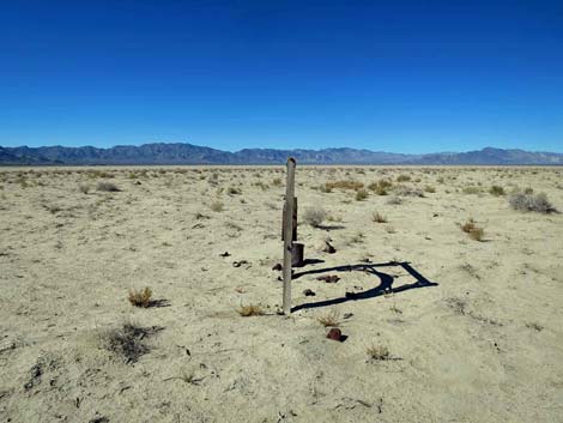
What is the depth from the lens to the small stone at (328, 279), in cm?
692.4
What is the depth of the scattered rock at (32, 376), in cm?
386.0
